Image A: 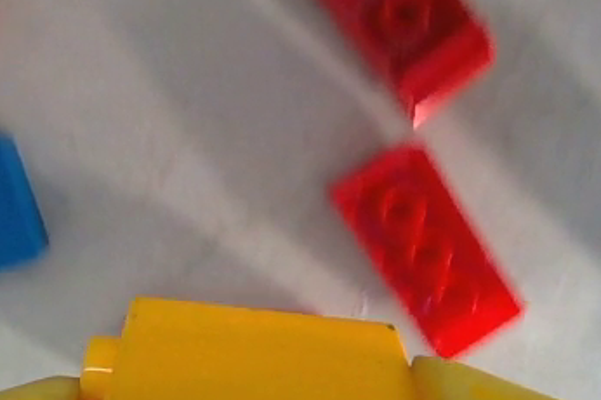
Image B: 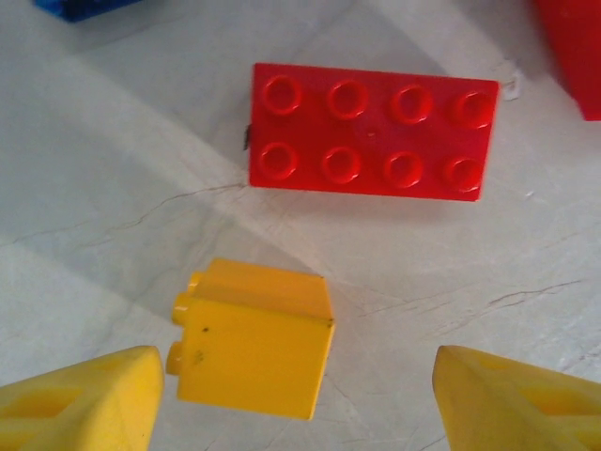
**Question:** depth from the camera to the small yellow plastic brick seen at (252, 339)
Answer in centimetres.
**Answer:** 9.8

